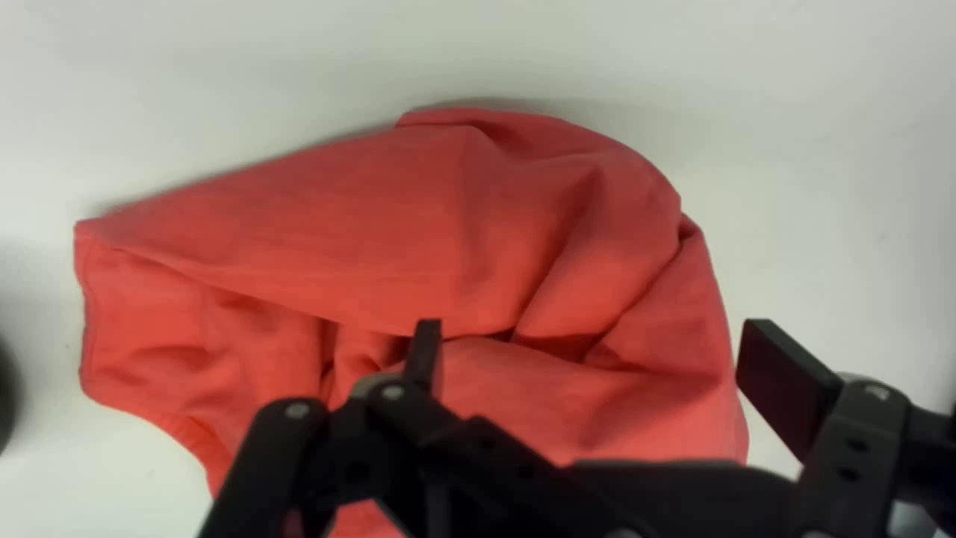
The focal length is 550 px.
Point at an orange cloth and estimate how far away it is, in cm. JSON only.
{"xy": [482, 219], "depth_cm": 23.6}
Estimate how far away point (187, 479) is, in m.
0.312
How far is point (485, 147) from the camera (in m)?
0.236
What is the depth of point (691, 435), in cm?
21.0
